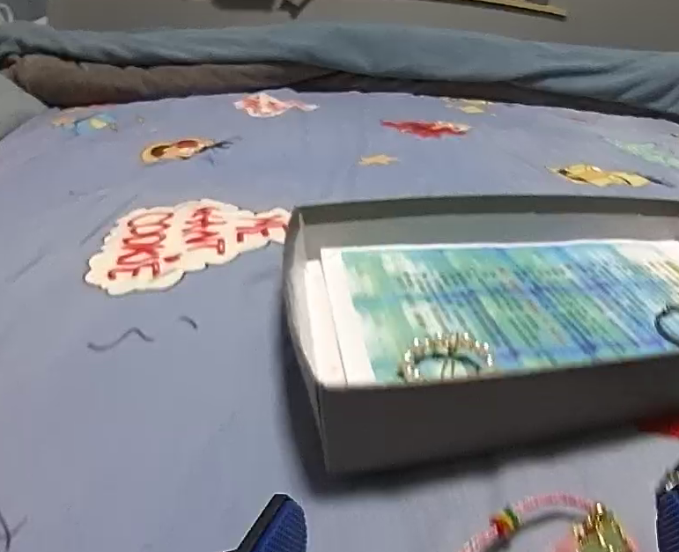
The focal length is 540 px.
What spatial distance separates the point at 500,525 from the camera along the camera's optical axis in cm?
13.5

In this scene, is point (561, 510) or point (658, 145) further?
point (658, 145)

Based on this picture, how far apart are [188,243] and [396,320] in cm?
16.9

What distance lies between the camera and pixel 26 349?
0.247 meters

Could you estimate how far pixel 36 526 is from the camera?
0.152 meters

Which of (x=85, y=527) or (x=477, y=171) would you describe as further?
(x=477, y=171)

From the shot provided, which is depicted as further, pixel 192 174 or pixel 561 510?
pixel 192 174

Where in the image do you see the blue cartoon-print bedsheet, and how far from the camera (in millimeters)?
(42, 410), 207 millimeters

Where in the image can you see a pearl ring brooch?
[446, 356]

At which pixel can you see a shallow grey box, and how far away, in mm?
(571, 385), 164 mm

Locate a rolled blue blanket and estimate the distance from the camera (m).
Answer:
(350, 50), 1.083 m

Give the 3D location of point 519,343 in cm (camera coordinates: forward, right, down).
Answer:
(23.9, 8.2, 3.1)

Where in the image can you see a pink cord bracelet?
(546, 526)

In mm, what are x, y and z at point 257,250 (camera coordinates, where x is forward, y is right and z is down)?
(348, -53, -17)

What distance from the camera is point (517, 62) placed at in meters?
1.091

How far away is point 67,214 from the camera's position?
0.431m

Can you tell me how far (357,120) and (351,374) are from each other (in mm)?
634

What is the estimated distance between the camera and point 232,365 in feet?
0.768

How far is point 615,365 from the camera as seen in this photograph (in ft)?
0.533

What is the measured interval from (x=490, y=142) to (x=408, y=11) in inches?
66.90

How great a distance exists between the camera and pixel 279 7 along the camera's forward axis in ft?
6.751

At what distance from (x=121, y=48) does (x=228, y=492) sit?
1.130 m
